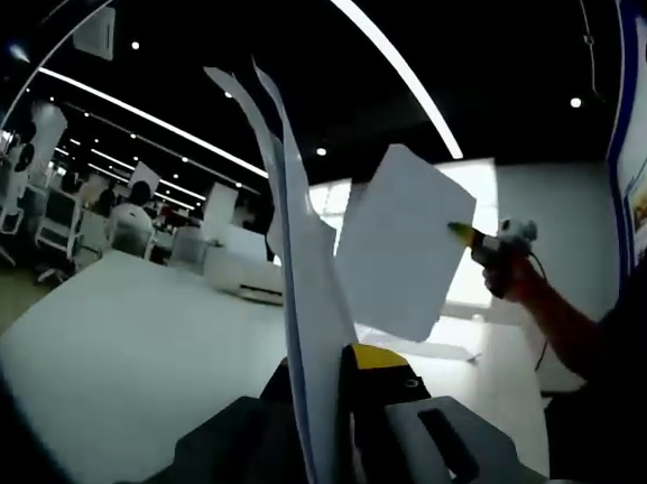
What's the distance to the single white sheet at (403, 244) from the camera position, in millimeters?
approximately 348 mm
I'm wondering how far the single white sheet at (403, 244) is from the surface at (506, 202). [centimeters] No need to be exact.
approximately 263 cm
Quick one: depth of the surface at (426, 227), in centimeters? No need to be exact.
approximately 36 cm
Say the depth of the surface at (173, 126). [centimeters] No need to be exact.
approximately 293 cm
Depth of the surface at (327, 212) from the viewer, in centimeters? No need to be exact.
approximately 421 cm
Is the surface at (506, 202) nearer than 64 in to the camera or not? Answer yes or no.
no
